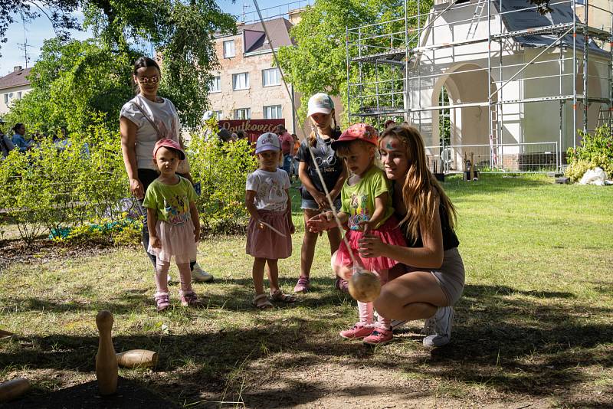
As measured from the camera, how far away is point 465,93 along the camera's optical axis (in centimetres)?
2759

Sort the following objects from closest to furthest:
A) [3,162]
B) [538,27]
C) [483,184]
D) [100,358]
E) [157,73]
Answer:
1. [100,358]
2. [157,73]
3. [3,162]
4. [483,184]
5. [538,27]

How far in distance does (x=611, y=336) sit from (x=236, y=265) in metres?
3.93

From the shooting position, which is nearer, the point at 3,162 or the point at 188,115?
the point at 3,162

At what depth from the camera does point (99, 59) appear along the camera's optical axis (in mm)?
26906

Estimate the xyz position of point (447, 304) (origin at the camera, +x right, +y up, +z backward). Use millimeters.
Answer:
(843, -596, -3527)

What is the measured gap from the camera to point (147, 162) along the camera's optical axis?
485 cm

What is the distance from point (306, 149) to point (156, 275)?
1634 mm

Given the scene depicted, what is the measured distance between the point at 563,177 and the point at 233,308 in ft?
47.3

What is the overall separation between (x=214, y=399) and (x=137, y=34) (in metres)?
22.5

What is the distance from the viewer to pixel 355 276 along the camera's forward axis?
2.79 meters

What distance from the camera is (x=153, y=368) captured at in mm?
3414

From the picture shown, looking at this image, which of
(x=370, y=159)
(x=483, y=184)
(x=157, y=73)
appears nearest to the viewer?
(x=370, y=159)

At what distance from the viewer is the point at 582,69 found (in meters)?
21.9

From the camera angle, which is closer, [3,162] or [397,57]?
[3,162]

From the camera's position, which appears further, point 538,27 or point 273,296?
point 538,27

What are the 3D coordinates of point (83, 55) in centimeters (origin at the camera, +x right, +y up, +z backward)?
(-1057, 708, -2809)

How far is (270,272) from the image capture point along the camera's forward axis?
4.91 m

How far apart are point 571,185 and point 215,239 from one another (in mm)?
10559

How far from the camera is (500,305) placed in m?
4.59

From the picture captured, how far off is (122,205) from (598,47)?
2093cm

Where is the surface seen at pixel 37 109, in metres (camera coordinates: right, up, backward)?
(-24.91, 8.85, -54.88)

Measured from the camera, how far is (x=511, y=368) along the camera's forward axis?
3287 millimetres
